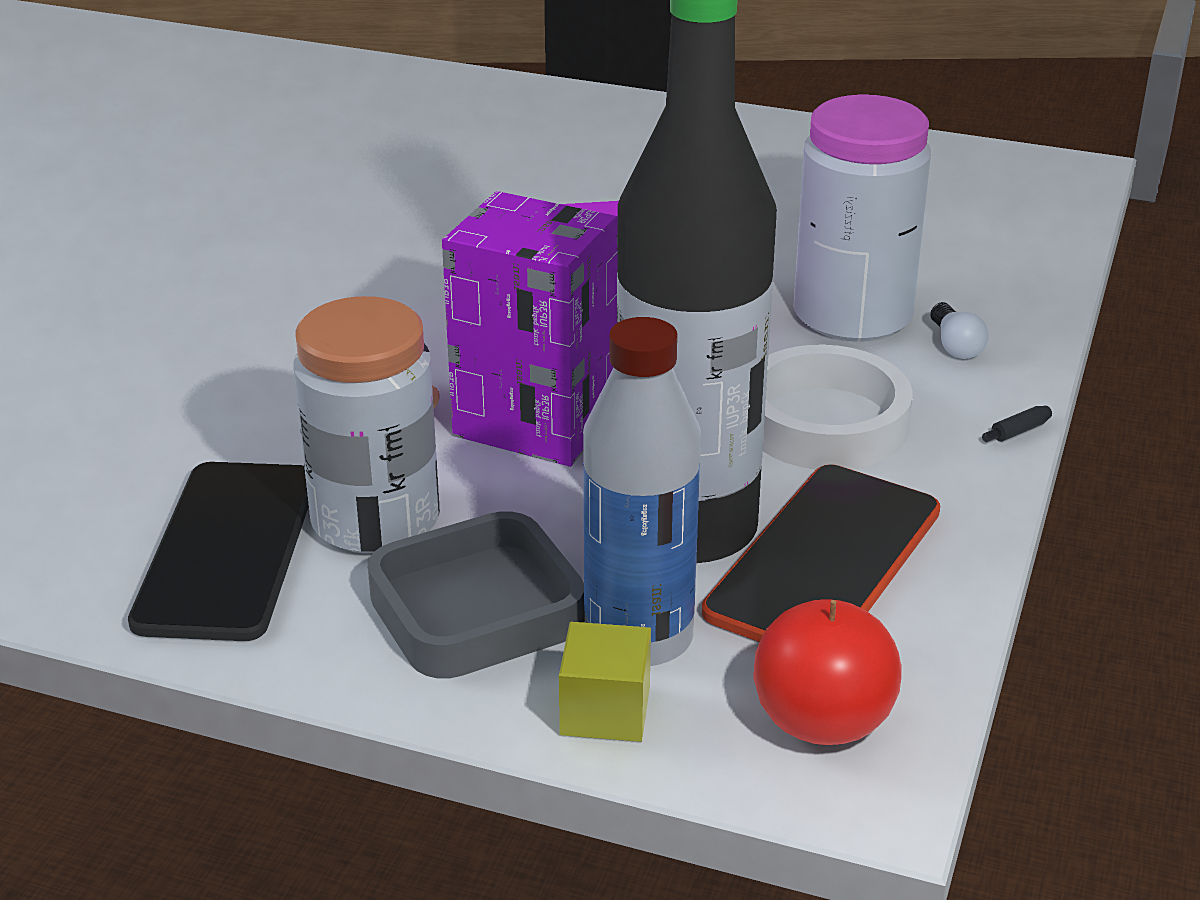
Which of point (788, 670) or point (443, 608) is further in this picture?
point (443, 608)

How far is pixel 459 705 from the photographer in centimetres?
86.5

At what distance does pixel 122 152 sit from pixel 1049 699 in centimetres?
113.3

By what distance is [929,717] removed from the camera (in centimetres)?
85.8

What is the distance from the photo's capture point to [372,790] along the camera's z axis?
1.850 m

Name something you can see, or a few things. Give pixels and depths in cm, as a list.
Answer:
- bottle (642, 492): 82.9 cm
- phone (823, 549): 95.1 cm

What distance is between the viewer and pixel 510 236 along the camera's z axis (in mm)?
981

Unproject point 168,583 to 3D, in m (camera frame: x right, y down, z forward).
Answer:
(-0.217, 0.067, 0.928)

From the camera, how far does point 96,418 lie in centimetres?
106.7

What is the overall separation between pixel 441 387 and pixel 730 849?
0.388 metres

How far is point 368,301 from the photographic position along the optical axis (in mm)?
936

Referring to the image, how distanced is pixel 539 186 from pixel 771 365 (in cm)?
31.6

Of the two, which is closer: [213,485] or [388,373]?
[388,373]

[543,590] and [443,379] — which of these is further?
[443,379]

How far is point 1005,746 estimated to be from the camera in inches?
74.86

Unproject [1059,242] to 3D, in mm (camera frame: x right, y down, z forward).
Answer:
(310, -140, 1244)

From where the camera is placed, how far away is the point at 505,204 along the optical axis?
1.012m

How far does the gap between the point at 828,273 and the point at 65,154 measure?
0.597 meters
